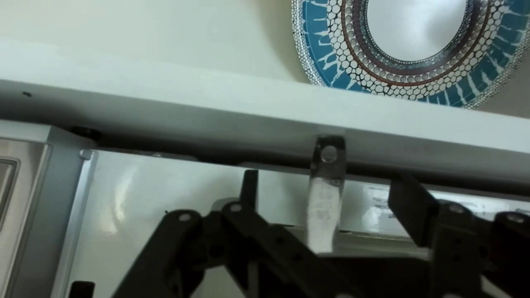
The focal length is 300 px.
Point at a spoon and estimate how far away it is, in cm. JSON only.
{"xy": [325, 206], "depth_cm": 15.3}
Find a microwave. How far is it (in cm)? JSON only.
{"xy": [141, 198], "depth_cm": 16.3}
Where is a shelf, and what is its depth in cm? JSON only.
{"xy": [248, 95], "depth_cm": 13.6}
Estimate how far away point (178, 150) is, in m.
0.219
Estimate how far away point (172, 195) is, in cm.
16.5
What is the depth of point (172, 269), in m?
0.087
